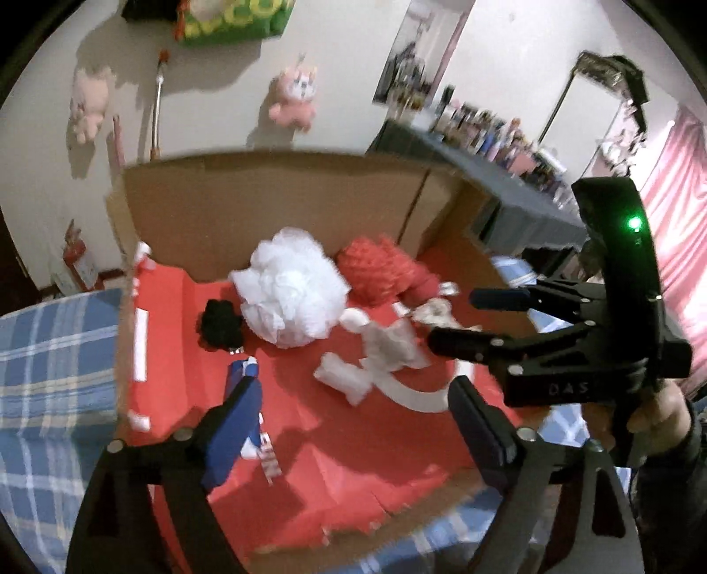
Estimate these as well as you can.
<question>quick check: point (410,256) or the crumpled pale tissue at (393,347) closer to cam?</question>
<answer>the crumpled pale tissue at (393,347)</answer>
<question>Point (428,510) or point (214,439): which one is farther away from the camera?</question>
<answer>point (428,510)</answer>
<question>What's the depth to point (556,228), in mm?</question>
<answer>roughly 898 millimetres</answer>
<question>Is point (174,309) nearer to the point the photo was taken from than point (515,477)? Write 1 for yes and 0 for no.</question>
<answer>0</answer>
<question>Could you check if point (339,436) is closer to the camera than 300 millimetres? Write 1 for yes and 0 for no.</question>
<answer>1</answer>
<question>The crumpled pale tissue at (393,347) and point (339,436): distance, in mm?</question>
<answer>roughly 98 millimetres</answer>
